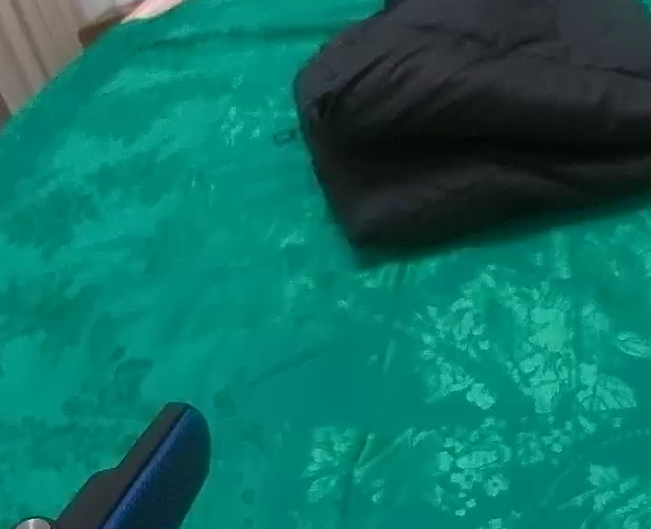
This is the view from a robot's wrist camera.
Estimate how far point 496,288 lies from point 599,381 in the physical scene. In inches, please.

3.4 in

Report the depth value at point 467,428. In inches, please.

10.1 in

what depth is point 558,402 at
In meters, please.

0.248 m

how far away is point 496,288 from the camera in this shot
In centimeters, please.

31.5 cm

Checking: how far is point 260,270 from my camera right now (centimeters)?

39.7 cm

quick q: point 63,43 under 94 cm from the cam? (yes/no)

No

